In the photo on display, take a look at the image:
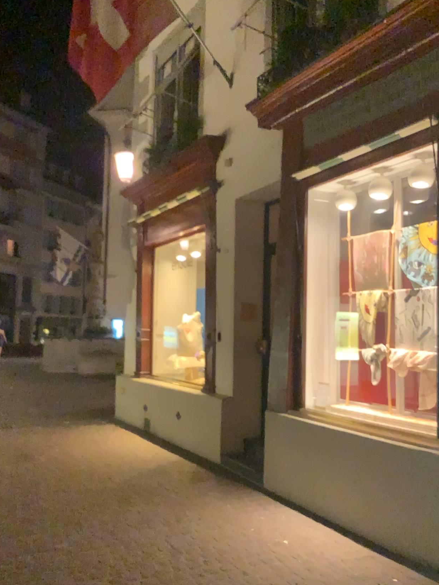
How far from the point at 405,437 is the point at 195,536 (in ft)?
5.21

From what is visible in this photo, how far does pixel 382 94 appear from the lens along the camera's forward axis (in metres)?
4.31

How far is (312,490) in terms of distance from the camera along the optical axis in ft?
14.8

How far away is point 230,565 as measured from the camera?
3516mm

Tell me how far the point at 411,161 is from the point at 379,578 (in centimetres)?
279

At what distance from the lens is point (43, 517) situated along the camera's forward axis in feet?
14.2

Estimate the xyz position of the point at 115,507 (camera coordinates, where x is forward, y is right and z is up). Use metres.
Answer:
(4.54, -0.83, -1.71)

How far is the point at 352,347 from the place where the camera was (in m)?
4.88

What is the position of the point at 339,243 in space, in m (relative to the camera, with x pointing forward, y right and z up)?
(5.00, 1.04, 0.42)

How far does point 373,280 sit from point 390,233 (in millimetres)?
416

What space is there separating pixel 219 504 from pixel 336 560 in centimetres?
123

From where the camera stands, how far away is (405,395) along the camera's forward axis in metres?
4.30

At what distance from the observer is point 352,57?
14.4ft

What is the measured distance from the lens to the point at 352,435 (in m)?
4.15

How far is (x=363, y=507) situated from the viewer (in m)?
4.01

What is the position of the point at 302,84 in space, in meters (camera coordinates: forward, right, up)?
(5.00, 0.72, 1.81)
